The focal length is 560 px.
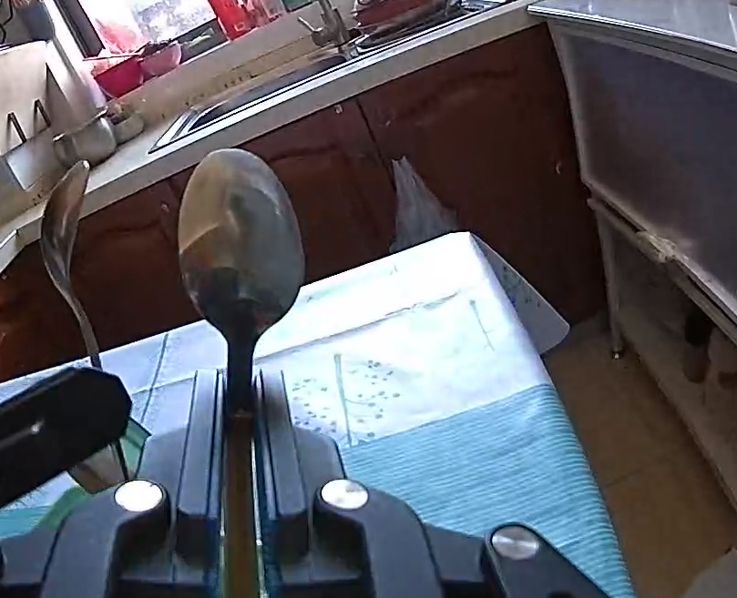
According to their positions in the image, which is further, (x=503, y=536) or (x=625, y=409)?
(x=625, y=409)

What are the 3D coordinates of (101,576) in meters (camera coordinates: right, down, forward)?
(-0.032, 0.038, 0.060)

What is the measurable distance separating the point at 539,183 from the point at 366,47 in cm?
42.2

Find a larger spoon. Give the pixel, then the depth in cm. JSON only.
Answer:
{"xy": [241, 242], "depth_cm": 11.6}

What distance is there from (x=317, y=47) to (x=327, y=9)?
11.4 cm

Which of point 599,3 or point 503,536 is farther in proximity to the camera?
point 599,3

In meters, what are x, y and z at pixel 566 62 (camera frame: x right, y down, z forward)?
(0.343, -0.370, 0.821)

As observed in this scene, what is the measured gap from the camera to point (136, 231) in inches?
37.04

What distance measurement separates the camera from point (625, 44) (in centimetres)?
58.8

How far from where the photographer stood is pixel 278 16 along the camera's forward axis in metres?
1.28

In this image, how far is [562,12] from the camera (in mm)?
710

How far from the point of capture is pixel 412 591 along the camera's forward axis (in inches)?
2.64

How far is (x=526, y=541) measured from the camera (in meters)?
0.08

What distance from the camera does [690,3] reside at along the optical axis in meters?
0.53

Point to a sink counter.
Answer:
(326, 60)

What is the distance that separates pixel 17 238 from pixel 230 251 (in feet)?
3.30

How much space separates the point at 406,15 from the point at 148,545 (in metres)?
1.10

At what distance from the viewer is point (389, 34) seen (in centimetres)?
100.4
